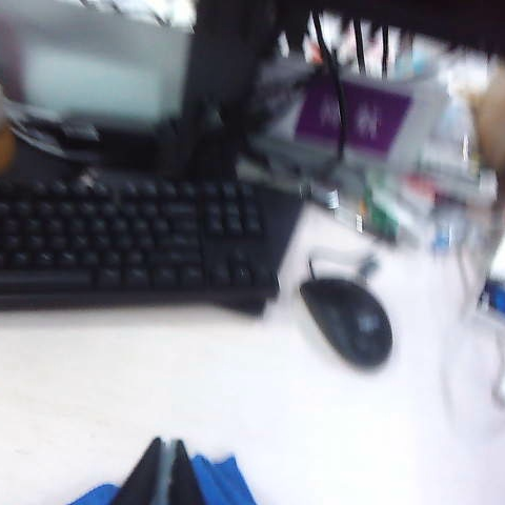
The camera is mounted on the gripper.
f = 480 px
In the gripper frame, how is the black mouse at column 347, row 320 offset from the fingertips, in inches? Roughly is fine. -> 5 in right / 7 in down / 11 in forward
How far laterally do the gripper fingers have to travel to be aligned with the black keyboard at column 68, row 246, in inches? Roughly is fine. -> 5 in left
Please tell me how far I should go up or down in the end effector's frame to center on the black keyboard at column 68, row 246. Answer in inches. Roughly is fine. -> 5 in down
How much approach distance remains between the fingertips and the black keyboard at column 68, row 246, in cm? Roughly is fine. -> 31 cm
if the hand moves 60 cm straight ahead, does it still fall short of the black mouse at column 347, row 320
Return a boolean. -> false
